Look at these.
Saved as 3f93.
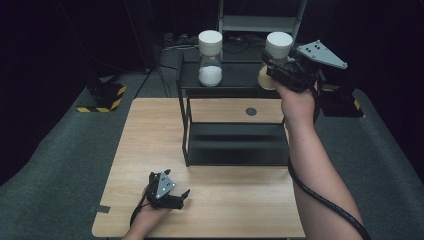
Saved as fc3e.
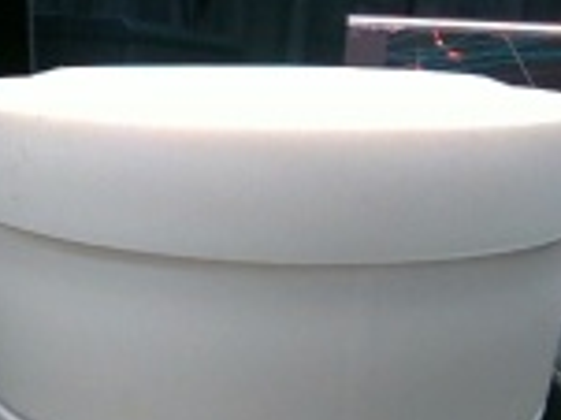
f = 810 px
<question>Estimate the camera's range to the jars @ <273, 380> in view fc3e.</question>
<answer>6.3 cm</answer>
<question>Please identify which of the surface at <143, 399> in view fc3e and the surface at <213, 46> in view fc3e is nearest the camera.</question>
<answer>The surface at <143, 399> in view fc3e</answer>
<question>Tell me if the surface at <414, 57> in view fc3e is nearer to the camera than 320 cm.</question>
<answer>Yes</answer>
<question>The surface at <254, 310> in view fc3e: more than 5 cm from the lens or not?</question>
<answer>Yes</answer>
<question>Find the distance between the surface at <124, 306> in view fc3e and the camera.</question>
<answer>6.2 cm</answer>
